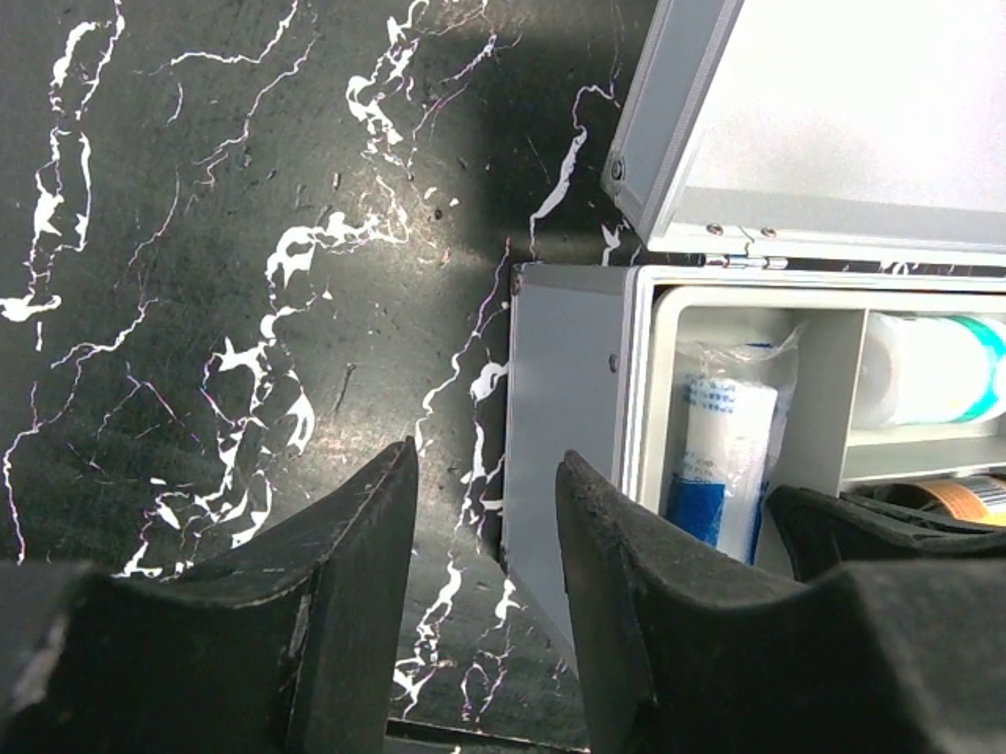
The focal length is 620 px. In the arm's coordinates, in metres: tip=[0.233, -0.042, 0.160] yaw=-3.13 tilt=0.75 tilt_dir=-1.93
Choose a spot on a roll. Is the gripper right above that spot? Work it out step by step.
Roll: at (931, 369)
Going straight down, the gripper lands at: (386, 367)
Offset right in the picture ≈ 0.178 m
Offset up in the picture ≈ 0.011 m
Picture right, in the arm's axes = (cos(yaw), sin(yaw)) = (cos(-3.13), sin(-3.13)) = (-1.000, -0.012)
Picture up, in the arm's axes = (-sin(yaw), cos(yaw)) = (0.012, -1.000)
Move = offset right × picture right + offset up × picture up = 0.178 × (-1.000, -0.012) + 0.011 × (0.012, -1.000) = (-0.178, -0.013) m
Goal = tip + move = (0.233, -0.042) + (-0.178, -0.013) = (0.055, -0.055) m
Distance to move = √((-0.178)² + (-0.013)²) = 0.178 m
Lined up (within 0.02 m)? 0.178 ≥ 0.02, so no
